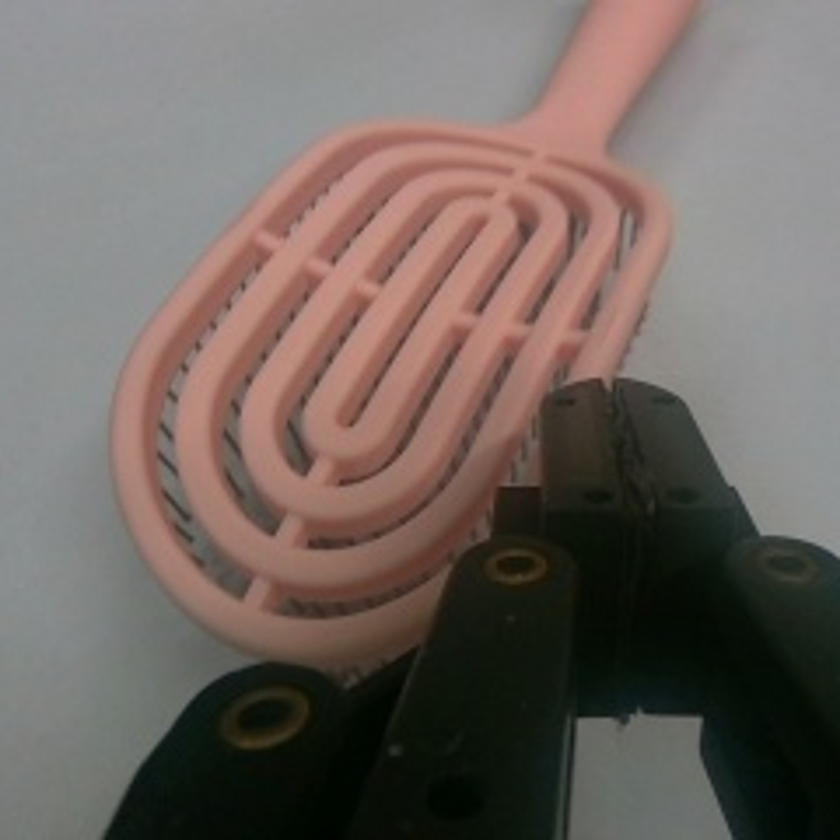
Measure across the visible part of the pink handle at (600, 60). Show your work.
Real size ≈ 2.1 cm
Edges: (571, 42), (642, 87)
Size in pixels = √((642 - 571)² + (87 - 42)²) = 84 px
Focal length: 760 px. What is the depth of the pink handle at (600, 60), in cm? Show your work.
Depth = focal length · real size / size in pixels = 760 · 2.1 / 84 = 19.0 cm
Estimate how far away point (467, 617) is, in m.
0.066
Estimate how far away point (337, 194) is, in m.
0.141
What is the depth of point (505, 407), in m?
0.105
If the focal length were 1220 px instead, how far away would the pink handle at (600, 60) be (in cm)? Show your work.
Depth = focal length · real size / size in pixels = 1220 · 2.1 / 84 = 30.5 cm
